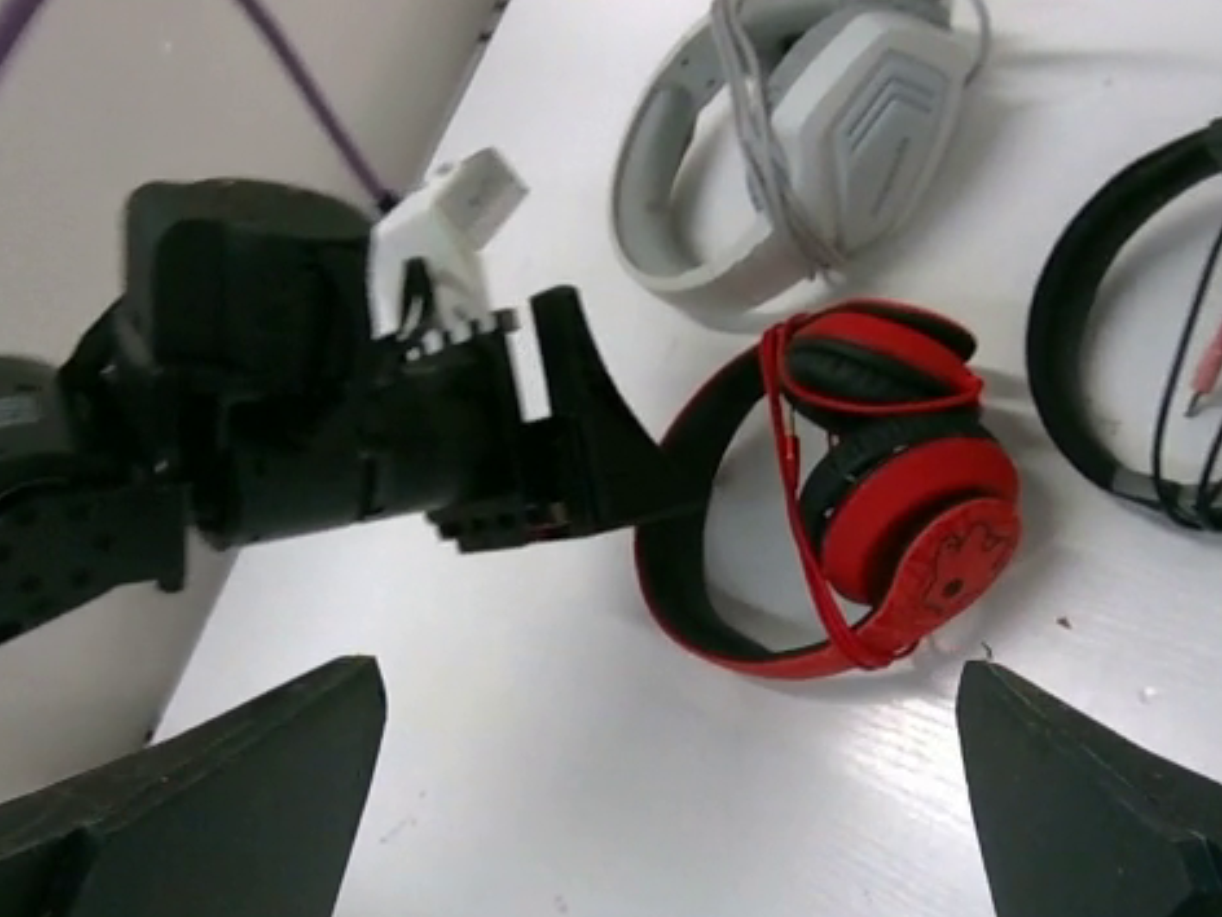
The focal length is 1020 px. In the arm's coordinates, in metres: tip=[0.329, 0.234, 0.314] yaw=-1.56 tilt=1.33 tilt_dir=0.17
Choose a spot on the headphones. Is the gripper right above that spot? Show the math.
Headphones: pixel (902, 516)
Going straight down, the gripper lands at: (1105, 879)
Gap right in the image ≈ -0.040 m
Gap up in the image ≈ 0.126 m
Image right, in the arm's axes = (cos(yaw), sin(yaw)) = (cos(-1.56), sin(-1.56)) = (0.011, -1.000)
Image up, in the arm's axes = (-sin(yaw), cos(yaw)) = (1.000, 0.011)
Move = gap right × image right + gap up × image up = -0.040 × (0.011, -1.000) + 0.126 × (1.000, 0.011) = (0.126, 0.041) m
Goal = tip + move = (0.329, 0.234) + (0.126, 0.041) = (0.455, 0.275) m
Distance to move = √(0.126² + 0.041²) = 0.133 m
Lined up (within 0.02 m)? 0.133 ≥ 0.02, so no
